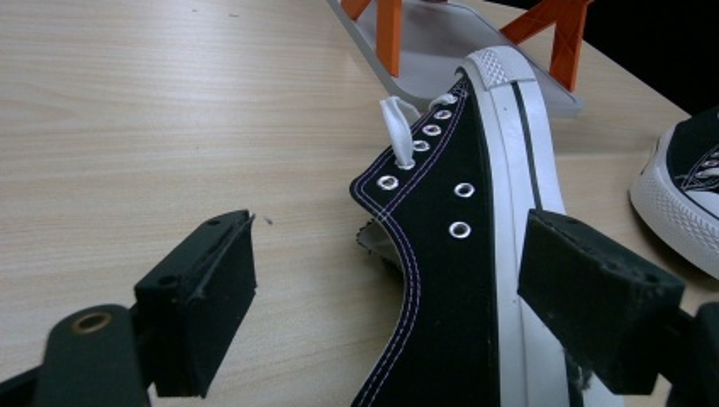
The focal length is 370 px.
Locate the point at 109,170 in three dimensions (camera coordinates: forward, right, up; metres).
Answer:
(0.179, -0.123, 0.016)

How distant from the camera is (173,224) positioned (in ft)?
0.559

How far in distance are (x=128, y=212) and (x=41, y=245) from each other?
1.28 inches

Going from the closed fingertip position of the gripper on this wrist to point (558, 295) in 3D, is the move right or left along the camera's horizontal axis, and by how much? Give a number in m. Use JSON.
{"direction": "right", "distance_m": 0.033}

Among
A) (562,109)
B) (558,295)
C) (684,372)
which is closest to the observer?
(684,372)

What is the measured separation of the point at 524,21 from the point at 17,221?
0.509 m

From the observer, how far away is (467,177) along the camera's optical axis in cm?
15.6

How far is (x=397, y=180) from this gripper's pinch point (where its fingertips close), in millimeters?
53

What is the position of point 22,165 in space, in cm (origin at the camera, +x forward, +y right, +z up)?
(16.6, -15.3, 1.7)

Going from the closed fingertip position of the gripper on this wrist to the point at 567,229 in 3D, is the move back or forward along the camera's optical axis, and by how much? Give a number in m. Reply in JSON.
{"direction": "back", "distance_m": 0.034}

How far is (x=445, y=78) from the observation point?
365mm

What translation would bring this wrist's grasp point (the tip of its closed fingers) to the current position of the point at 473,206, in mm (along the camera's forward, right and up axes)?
(30, 35, 7)

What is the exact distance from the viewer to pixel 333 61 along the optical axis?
1.083 ft

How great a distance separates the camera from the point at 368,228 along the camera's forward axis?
18.4 centimetres

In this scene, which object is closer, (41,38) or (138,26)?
(41,38)

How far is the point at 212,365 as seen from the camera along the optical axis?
2.84 inches

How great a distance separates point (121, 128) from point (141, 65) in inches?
2.62

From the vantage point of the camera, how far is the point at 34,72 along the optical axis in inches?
8.13

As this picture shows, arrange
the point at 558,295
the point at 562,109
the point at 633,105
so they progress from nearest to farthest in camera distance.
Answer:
the point at 558,295
the point at 562,109
the point at 633,105

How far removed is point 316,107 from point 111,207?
15.2 cm

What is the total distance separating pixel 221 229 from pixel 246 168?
132 mm

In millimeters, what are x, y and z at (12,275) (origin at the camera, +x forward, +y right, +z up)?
(135, -128, -27)

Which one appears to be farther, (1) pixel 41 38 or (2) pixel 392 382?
(1) pixel 41 38

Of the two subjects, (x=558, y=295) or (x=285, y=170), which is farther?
(x=285, y=170)

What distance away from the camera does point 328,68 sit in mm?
318

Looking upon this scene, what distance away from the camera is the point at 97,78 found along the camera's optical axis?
0.219m

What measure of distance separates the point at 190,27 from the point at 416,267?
28.0cm
